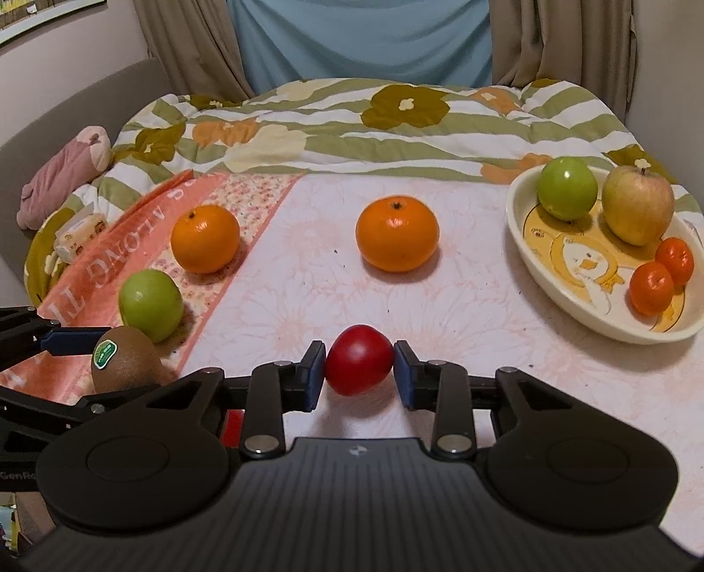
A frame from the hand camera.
<question>Sweeping your eyes across the image from left to right, which do you reach first, the pink soft toy or the red tomato seen at (360, 358)?</question>
<answer>The pink soft toy.</answer>
<question>If the red tomato seen at (360, 358) is ranked as more distant from the camera than the pink soft toy, is that ranking wrong or correct?</question>
<answer>Wrong.</answer>
<question>Of the red tomato seen at (360, 358) and the pink soft toy, how many sit further left in the photo than the pink soft toy: none or one?</question>
<answer>None.</answer>
<question>Which statement about distance from the camera is true: the red tomato seen at (360, 358) is nearer or the pink soft toy is nearer?</question>
<answer>The red tomato is nearer.</answer>
